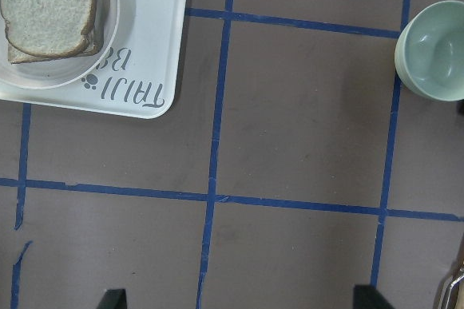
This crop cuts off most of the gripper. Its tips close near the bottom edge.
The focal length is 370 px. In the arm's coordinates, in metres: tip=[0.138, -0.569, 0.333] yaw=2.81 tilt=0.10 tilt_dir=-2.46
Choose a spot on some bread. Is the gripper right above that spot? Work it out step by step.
Bread: pixel (47, 5)
Going straight down, the gripper lands at: (206, 202)
Gap right in the image: about -0.179 m
Gap up in the image: about 0.235 m
Image right, in the arm's axes = (cos(yaw), sin(yaw)) = (cos(2.81), sin(2.81)) = (-0.946, 0.326)
Image up, in the arm's axes = (-sin(yaw), cos(yaw)) = (-0.326, -0.946)
Move = gap right * image right + gap up * image up = -0.179 * (-0.946, 0.326) + 0.235 * (-0.326, -0.946) = (0.093, -0.281) m
New position = tip + move = (0.138, -0.569) + (0.093, -0.281) = (0.231, -0.850) m
Length of the move = sqrt(0.093^2 + (-0.281)^2) = 0.296 m
Lined up (within 0.02 m)? 0.296 >= 0.02, so no
